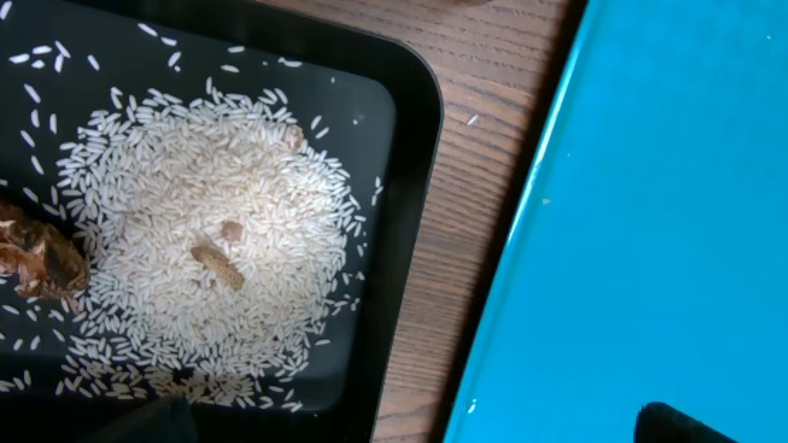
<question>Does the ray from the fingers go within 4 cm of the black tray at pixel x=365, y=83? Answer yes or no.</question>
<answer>No.</answer>
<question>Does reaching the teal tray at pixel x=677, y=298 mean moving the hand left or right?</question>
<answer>Right, I think.</answer>
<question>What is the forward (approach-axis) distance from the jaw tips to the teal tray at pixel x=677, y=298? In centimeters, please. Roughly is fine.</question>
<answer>Approximately 16 cm.</answer>
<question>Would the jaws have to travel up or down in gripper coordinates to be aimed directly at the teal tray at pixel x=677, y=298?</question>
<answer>The gripper should go down.</answer>
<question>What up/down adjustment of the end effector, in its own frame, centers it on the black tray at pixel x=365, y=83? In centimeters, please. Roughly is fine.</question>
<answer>It's 5 cm up in the gripper's frame.</answer>
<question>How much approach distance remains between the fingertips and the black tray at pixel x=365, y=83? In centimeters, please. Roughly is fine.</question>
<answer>14 cm along the approach axis.</answer>
